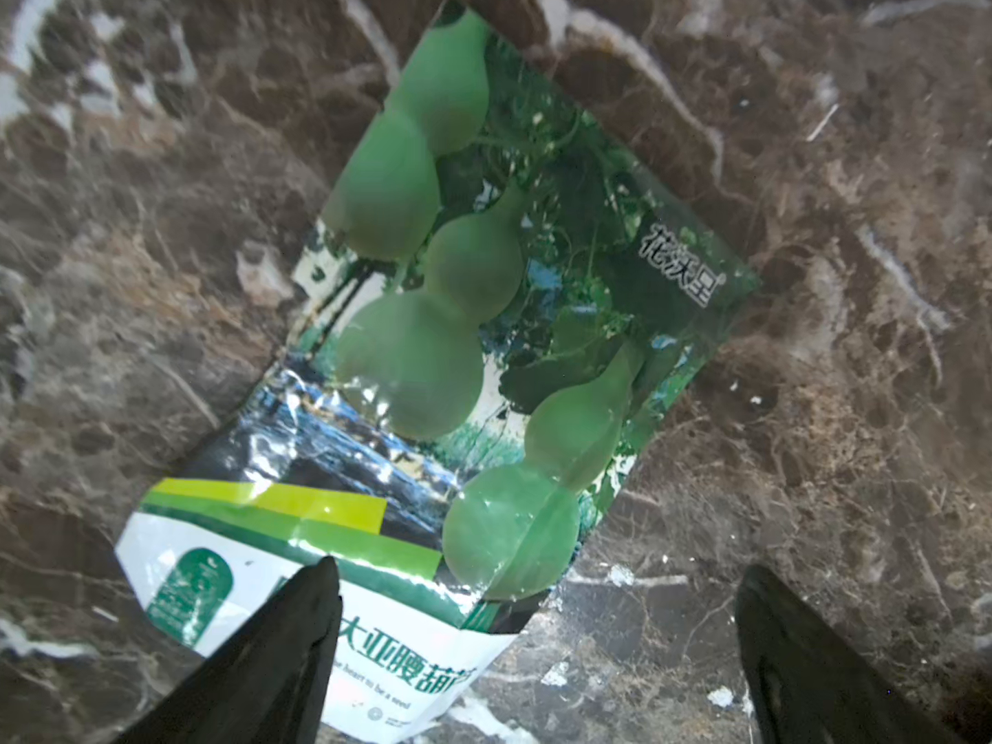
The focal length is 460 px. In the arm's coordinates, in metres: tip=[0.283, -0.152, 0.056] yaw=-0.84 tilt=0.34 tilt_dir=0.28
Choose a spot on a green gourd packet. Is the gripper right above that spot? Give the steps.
Green gourd packet: at (482, 346)
Going straight down, the gripper lands at: (509, 492)
Gap right in the picture ≈ -0.006 m
Gap up in the picture ≈ 0.041 m
Picture right, in the arm's axes = (cos(yaw), sin(yaw)) = (cos(-0.84), sin(-0.84)) = (0.667, -0.745)
Picture up, in the arm's axes = (-sin(yaw), cos(yaw)) = (0.745, 0.667)
Move = gap right × picture right + gap up × picture up = -0.006 × (0.667, -0.745) + 0.041 × (0.745, 0.667) = (0.027, 0.032) m
Target = tip + move = (0.283, -0.152) + (0.027, 0.032) = (0.310, -0.120) m
Length of the move = √(0.027² + 0.032²) = 0.042 m
Lined up (within 0.02 m)? 0.042 ≥ 0.02, so no
